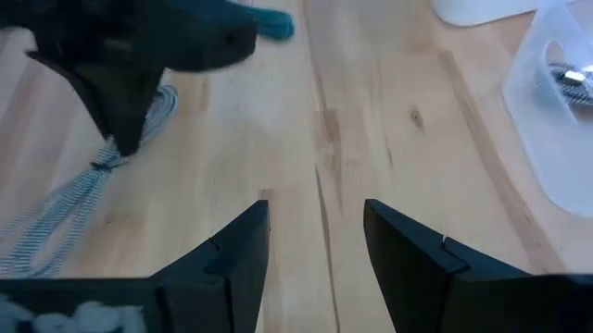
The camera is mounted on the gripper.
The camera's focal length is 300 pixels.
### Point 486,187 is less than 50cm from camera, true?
Yes

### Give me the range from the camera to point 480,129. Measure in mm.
Maybe 226mm.

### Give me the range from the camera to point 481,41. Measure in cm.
Close to 26.6cm.

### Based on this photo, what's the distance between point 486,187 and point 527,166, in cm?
It's about 3.4cm.

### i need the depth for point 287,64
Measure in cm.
The camera is 28.1cm from point 287,64.

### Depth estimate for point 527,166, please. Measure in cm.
Roughly 20.8cm from the viewpoint.

